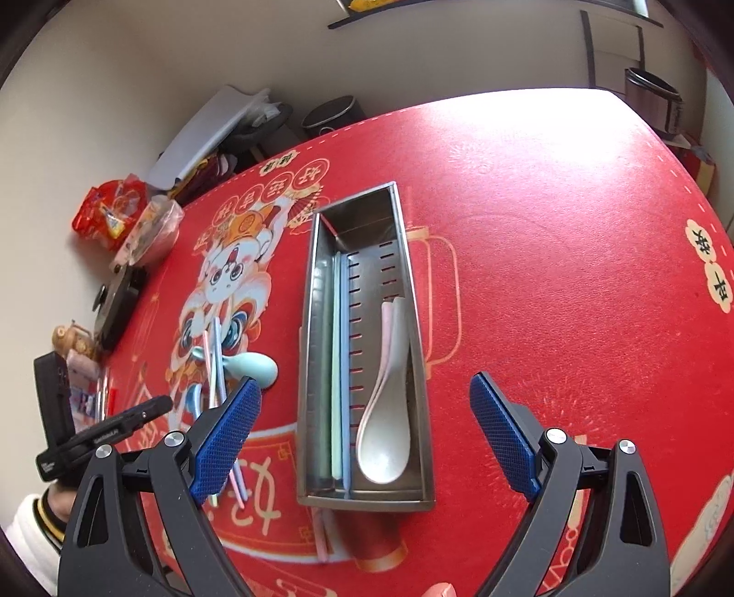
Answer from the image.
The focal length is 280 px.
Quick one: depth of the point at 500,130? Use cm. 30.4
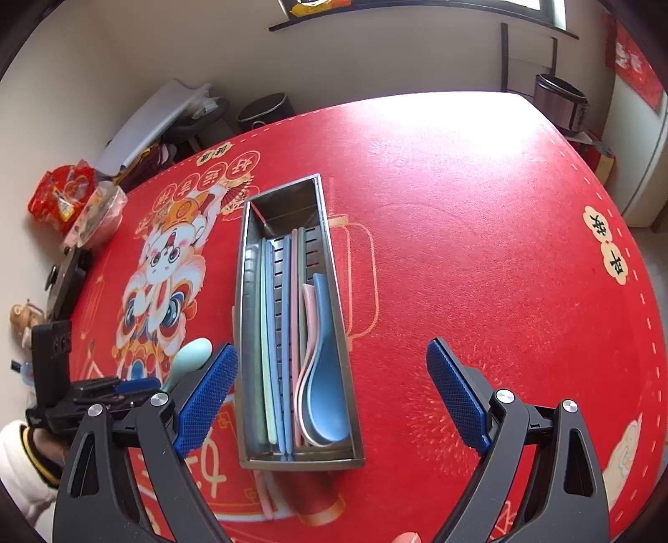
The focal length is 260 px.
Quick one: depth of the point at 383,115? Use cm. 38.1
